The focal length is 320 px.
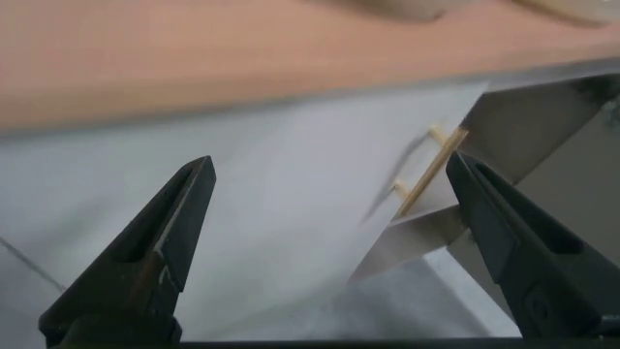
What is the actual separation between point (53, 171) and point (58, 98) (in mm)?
49

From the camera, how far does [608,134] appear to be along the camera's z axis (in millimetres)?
511

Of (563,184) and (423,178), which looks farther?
(563,184)

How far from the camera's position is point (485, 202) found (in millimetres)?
100

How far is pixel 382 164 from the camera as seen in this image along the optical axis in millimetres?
309

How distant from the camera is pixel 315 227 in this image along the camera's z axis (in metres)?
0.369

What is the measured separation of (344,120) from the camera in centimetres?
22.6

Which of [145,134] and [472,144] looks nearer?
[145,134]

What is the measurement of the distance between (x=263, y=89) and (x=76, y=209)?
13.7cm

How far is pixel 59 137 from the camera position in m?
0.148

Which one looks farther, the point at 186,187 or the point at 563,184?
the point at 563,184

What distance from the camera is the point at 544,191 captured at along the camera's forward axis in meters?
0.623

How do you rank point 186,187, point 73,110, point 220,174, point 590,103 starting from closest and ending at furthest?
point 186,187 → point 73,110 → point 220,174 → point 590,103

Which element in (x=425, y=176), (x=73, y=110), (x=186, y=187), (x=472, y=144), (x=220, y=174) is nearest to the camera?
(x=186, y=187)

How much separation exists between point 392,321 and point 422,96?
0.779m

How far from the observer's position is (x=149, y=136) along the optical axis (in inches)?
6.63

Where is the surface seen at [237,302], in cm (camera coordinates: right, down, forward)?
(-10.6, 19.0, 47.5)

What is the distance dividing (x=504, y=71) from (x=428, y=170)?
4.56 inches

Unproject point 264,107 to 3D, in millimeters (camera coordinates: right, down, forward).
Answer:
(-25, -42, 185)

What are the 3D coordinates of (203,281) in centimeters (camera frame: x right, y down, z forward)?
(-11.9, 11.9, 36.0)

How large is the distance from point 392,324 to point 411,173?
2.128 feet

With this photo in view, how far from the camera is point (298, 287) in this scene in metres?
0.553

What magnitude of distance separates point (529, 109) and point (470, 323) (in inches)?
24.80
